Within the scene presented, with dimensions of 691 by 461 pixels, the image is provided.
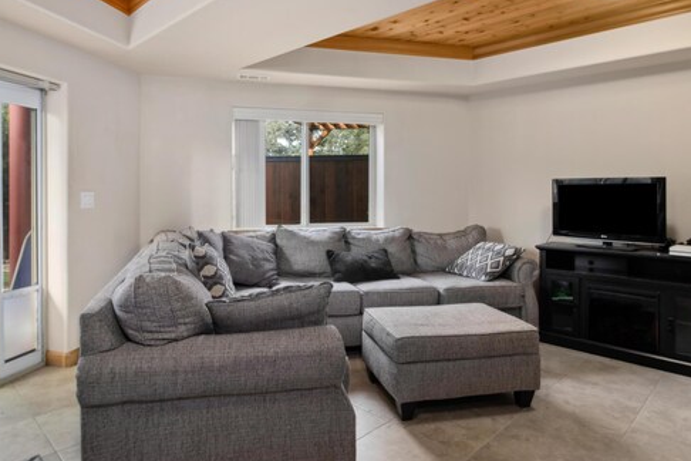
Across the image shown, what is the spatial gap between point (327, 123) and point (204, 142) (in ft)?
4.25

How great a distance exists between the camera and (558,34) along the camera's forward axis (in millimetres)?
3874

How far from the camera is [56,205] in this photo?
3043 millimetres

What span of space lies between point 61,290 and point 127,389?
6.75 ft

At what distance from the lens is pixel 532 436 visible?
2.30 metres

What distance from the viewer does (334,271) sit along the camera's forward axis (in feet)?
12.7

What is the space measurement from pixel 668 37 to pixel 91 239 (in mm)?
4537

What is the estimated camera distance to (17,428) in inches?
86.6

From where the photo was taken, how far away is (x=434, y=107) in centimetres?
487

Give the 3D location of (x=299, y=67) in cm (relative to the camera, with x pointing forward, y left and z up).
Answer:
(391, 42, 144)

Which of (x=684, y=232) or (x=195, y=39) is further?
(x=684, y=232)

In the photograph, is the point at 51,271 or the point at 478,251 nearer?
the point at 51,271

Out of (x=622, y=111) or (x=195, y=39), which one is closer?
(x=195, y=39)

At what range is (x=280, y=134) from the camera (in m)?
4.49

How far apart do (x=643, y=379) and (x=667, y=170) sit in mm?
1753

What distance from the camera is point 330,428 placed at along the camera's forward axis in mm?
1706

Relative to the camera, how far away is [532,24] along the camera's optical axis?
3.75m

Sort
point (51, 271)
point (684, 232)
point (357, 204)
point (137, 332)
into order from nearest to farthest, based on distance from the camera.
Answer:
point (137, 332) < point (51, 271) < point (684, 232) < point (357, 204)

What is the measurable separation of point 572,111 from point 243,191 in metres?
3.21

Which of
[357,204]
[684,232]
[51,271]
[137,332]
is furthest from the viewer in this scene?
[357,204]

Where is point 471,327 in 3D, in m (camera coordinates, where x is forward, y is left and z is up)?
(2.56, -0.72, -0.57)

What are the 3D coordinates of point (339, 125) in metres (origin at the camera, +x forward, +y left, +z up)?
(4.71, 0.08, 1.11)

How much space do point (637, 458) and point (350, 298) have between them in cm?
195
